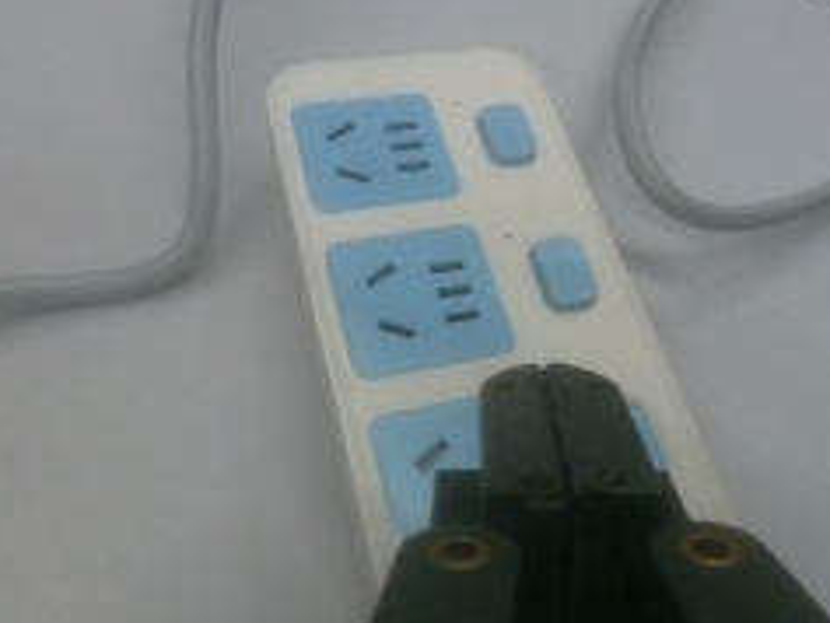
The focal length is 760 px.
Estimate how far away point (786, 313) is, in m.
0.208
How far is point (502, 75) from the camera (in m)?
0.193
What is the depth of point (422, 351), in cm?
15.3
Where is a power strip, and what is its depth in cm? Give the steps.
Position in the image: (467, 281)
Opposite edges: (321, 337), (621, 268)
Apparent span = √((621 − 321)² + (337 − 268)²) = 308 px
Real span ≈ 6.8 cm
Distance = focal length × real span / apparent span = 760 × 6.8 / 308 = 16.8 cm
